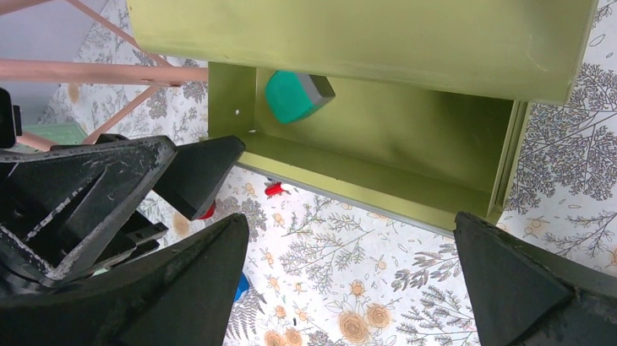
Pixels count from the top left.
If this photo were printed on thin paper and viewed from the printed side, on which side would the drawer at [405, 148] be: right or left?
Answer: Right
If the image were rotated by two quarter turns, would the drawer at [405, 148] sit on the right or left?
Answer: Left
